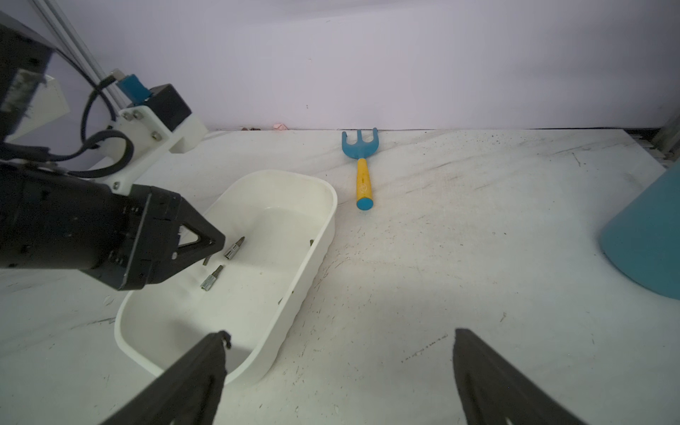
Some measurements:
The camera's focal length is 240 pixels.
1. sideways move needed to align with the yellow handle @ column 364, row 195?
[a] 1.6 inches right
[b] 1.6 inches left
[a]
2. How far does the hand have to reach forward to get level with the yellow handle @ column 364, row 195?
[a] 6.3 inches
[b] 10.4 inches
[c] 2.3 inches
[d] 3.8 inches
[b]
